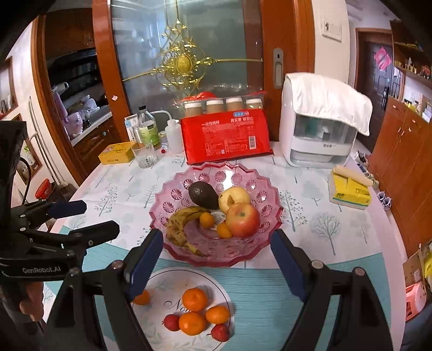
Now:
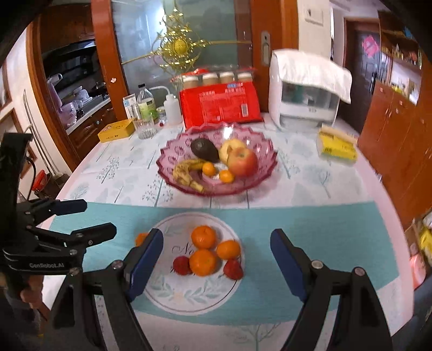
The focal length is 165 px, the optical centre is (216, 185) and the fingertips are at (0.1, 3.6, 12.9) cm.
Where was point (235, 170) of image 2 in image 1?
[233, 230]
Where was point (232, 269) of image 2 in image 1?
[219, 333]
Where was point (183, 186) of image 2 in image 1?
[175, 247]
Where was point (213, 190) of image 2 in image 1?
[208, 253]
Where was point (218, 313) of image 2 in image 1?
out of view
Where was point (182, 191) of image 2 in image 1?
[174, 254]
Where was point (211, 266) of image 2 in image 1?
[198, 329]
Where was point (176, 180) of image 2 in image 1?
[169, 239]
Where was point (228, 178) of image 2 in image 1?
[225, 234]
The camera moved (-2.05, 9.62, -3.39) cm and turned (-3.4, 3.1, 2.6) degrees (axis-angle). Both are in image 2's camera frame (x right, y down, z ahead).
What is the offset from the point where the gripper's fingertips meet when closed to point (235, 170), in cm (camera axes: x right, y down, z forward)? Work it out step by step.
In image 1: (233, 230)
Lens distortion: small
With the camera's turn undone = (233, 230) rotated by (3.4, -3.1, -2.6) degrees = (226, 219)
Shift in y = 219 − 170 = 49 px
Pixels from centre = 219 − 185 = 34 px
Depth = (focal length × move down − pixels from centre × move ahead) ÷ shift = (165 × 9.62 − 34 × (-3.39)) ÷ 49 = (1587.3 − (-115.26)) ÷ 49 = 1702.56 ÷ 49 = 34.7 cm
Right of the camera = (x − centre x) × depth ÷ focal length = (235 − 216) × 34.7 ÷ 165 = 4.0 cm
Down from the camera = (y − centre y) × depth ÷ focal length = (170 − 185) × 34.7 ÷ 165 = -3.2 cm
From the fingertips = (right, down, depth) − fingertips = (4.0, -3.2, 34.7) − (0.1, 3.6, 12.9) = (3.9, -6.8, 21.8) cm
Between the fingers? no
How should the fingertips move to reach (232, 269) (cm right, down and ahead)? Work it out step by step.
In image 1: (219, 333)
Lens distortion: too large to triangulate
Estimated depth ≈ 22.9 cm
Right of the camera ≈ 2.5 cm
Down from the camera ≈ 12.7 cm
From the fingertips = (right, down, depth) − fingertips = (2.5, 12.7, 22.9) − (0.1, 3.6, 12.9) = (2.4, 9.1, 10.0) cm
Between the fingers? no
